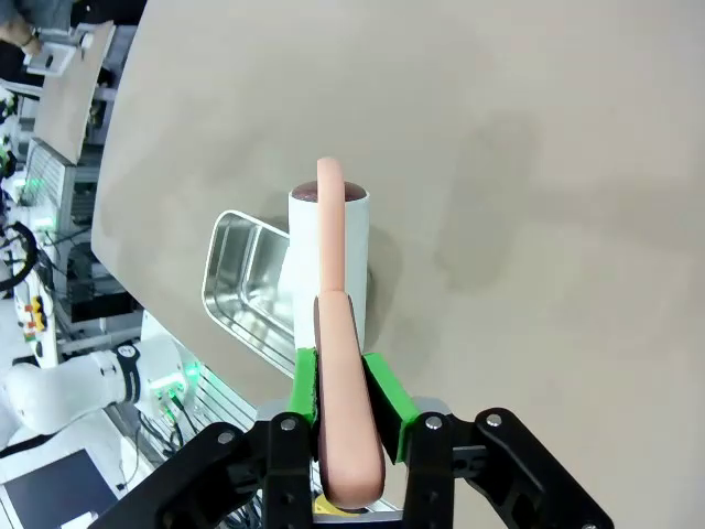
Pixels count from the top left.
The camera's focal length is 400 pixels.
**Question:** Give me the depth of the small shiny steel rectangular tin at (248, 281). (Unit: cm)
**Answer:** 46.5 centimeters.

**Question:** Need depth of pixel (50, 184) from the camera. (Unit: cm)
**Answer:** 132.6 centimeters.

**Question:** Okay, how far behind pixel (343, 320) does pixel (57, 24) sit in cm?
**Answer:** 92.2 centimeters.

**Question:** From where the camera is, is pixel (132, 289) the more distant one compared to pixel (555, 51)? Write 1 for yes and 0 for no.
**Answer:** 1

